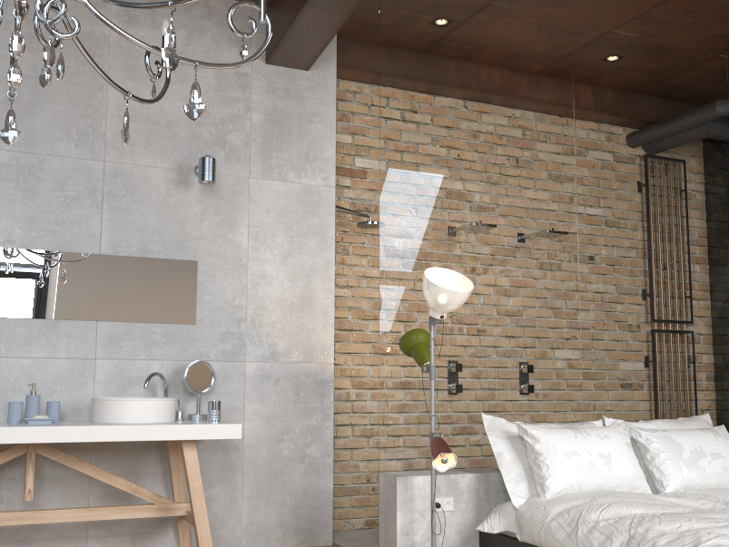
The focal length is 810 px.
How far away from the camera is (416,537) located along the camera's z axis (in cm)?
421

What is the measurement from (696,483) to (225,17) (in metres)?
3.88

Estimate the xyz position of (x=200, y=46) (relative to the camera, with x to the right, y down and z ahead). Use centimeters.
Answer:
(-101, -139, 491)

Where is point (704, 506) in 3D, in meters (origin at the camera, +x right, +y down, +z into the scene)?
(1.69, 1.16, 4.06)

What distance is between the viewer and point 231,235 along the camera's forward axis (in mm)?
4851

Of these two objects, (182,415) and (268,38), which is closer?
(268,38)

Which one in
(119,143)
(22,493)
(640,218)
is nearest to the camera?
(22,493)

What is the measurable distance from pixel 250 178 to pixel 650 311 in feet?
9.02

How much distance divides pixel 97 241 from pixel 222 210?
2.50 ft

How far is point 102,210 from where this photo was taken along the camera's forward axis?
179 inches

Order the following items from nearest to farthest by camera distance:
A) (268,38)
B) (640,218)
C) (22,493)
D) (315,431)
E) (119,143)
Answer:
(268,38) < (22,493) < (119,143) < (315,431) < (640,218)

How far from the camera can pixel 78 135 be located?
4.53 metres

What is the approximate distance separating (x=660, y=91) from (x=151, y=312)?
12.3 ft

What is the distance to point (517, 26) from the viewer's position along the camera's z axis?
5.17m

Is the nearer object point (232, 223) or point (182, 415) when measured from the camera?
point (182, 415)

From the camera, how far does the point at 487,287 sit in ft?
15.9

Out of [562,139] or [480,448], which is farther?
[562,139]

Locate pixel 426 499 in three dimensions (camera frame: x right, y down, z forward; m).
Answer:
(0.33, 1.20, 4.26)

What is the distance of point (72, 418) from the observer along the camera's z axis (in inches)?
171

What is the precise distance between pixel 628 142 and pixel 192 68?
114 inches

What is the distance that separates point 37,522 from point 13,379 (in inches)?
30.5

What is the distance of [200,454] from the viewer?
15.1 feet

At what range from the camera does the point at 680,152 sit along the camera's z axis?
565 cm
